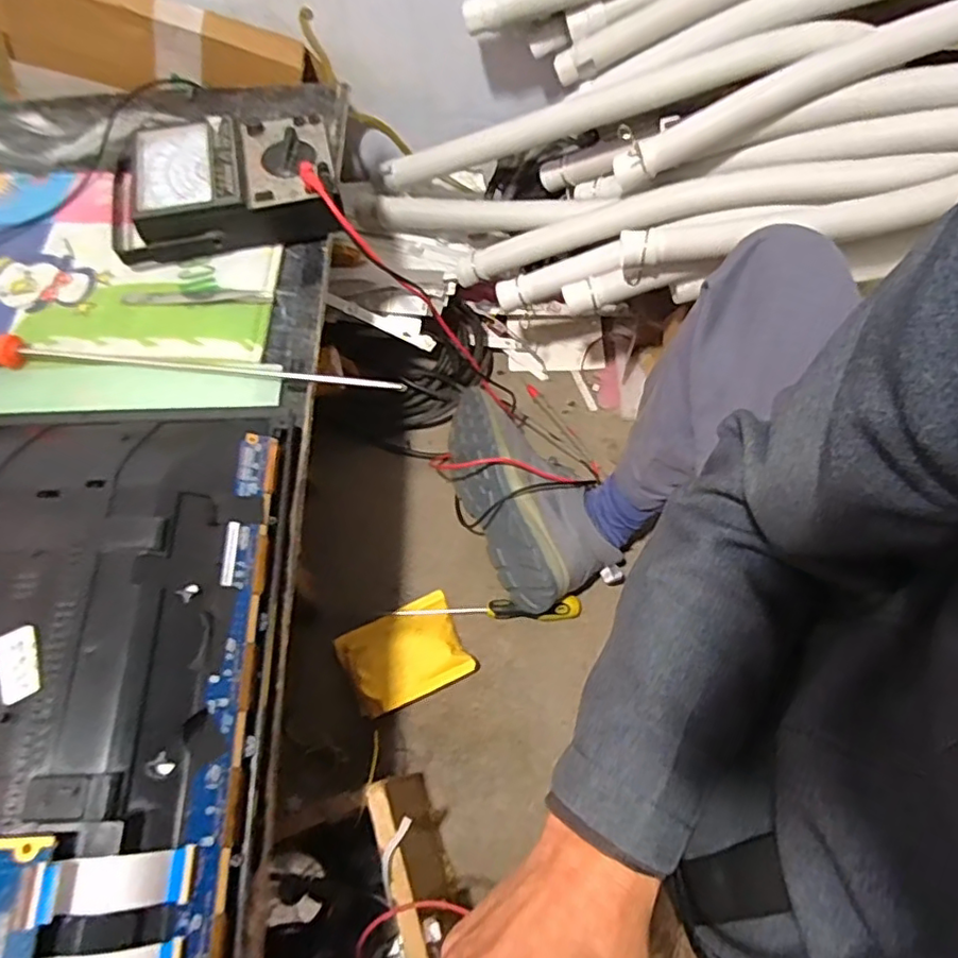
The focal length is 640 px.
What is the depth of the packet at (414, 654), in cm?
67.8
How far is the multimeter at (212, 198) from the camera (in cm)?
54.3
